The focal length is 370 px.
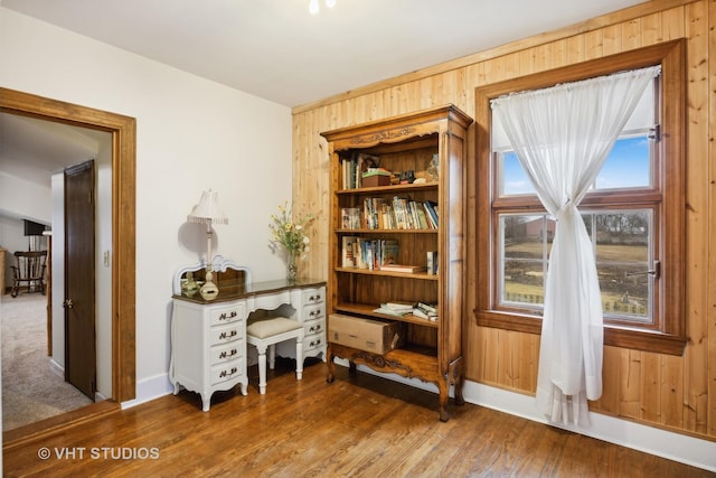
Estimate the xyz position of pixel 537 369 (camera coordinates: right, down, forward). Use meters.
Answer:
(1.25, 0.91, 2.56)

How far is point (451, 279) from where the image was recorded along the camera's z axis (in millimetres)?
2619

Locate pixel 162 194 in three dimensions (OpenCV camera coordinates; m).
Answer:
(-1.56, -0.36, 2.95)

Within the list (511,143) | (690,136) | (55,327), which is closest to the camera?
(690,136)

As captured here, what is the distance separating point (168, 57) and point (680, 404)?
163 inches

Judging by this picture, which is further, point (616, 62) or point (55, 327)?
point (55, 327)

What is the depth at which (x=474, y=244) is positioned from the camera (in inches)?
110

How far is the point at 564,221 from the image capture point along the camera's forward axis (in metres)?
2.35

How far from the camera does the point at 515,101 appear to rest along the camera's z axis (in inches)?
103

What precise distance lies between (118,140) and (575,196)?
3198 millimetres

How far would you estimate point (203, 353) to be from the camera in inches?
105

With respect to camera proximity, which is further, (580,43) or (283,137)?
(283,137)

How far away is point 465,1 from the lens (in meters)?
2.16

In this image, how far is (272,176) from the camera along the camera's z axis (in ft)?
12.6

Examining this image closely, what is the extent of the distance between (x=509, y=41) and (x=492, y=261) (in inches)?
61.8

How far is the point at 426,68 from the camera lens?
3.04 metres

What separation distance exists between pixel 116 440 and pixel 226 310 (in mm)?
1005

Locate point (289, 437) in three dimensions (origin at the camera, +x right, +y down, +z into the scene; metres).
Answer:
(-0.44, 1.26, 2.34)

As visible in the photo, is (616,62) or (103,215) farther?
(103,215)

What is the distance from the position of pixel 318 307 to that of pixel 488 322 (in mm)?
1581

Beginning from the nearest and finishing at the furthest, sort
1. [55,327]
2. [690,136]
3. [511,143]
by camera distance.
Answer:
[690,136], [511,143], [55,327]

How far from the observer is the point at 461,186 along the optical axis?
9.11ft

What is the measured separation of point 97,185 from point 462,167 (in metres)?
2.90
